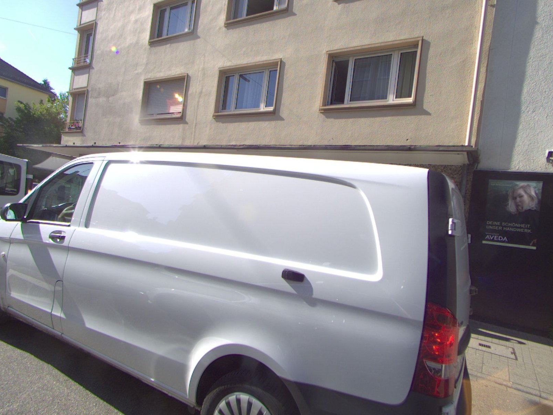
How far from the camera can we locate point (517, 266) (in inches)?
239

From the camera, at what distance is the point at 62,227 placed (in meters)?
2.89

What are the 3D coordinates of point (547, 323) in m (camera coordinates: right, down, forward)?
(4.75, 1.96, 5.76)

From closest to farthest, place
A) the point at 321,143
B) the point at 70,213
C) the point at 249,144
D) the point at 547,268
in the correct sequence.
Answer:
the point at 70,213
the point at 547,268
the point at 321,143
the point at 249,144

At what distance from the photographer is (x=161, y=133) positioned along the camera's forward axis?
39.4 feet

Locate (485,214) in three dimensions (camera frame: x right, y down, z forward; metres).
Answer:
(4.03, 0.13, 6.44)

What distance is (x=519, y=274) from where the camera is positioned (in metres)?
6.01

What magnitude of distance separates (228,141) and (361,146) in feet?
15.4

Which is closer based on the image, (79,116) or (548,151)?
(548,151)

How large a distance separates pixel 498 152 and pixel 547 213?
4.43 ft

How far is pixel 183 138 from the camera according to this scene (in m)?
11.4

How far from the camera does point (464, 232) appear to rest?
1.42 metres

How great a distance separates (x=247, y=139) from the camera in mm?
9849

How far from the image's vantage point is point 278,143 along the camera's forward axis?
30.4 ft

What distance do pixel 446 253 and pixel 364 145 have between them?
6.83 m

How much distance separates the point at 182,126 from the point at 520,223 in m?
9.68

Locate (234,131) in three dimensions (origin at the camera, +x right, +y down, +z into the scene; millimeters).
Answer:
(-1245, -2138, 10179)

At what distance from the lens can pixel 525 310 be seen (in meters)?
5.95

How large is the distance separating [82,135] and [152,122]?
460 cm

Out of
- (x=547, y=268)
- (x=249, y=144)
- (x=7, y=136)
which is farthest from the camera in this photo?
(x=7, y=136)

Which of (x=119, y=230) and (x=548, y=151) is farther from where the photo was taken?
(x=548, y=151)

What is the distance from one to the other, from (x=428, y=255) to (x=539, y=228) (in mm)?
6017
